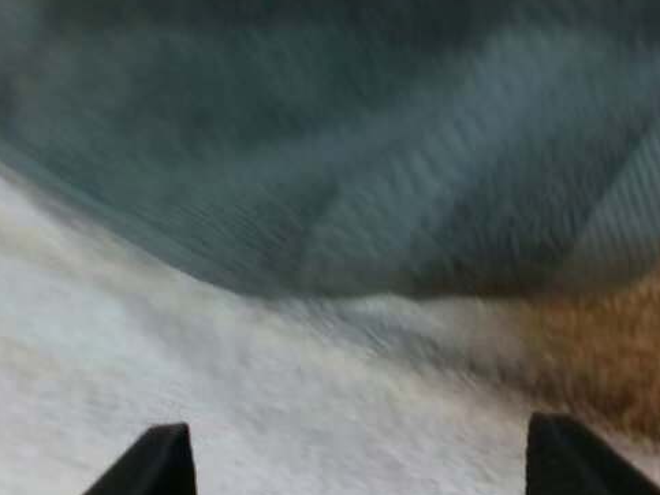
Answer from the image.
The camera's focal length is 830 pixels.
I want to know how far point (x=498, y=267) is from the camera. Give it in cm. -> 23.4 cm
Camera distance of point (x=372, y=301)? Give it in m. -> 0.249 m
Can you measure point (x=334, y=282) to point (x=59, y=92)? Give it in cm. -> 13.9 cm
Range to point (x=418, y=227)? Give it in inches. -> 9.5 in
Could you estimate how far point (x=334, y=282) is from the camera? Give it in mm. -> 257 mm
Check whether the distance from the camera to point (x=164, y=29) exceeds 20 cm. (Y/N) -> Y
